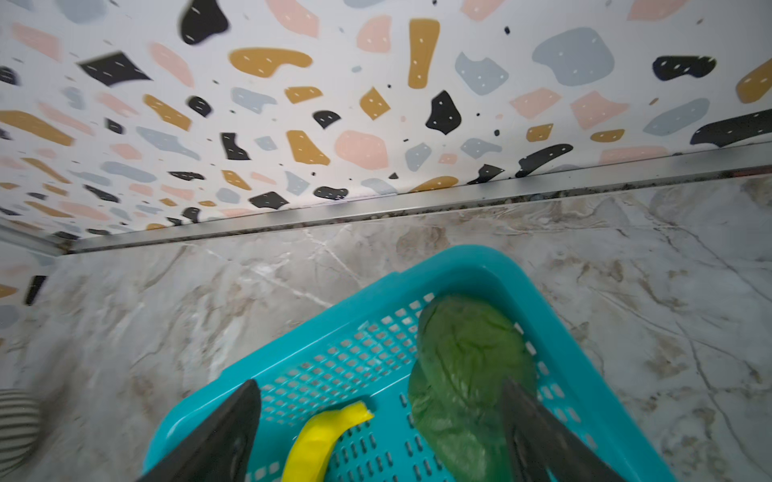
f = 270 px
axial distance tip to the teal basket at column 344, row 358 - 7.7 centimetres
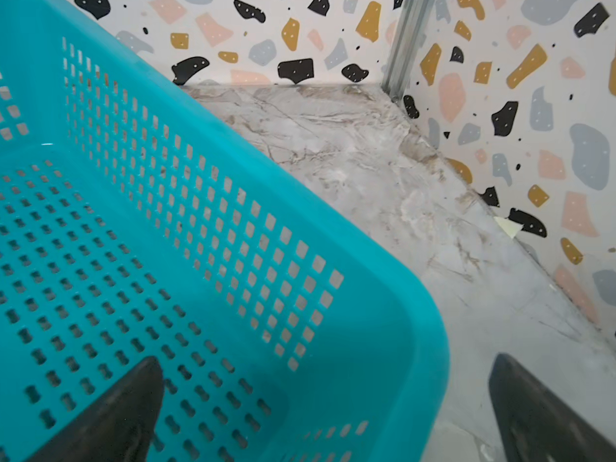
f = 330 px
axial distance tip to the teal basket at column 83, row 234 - 12.7 centimetres
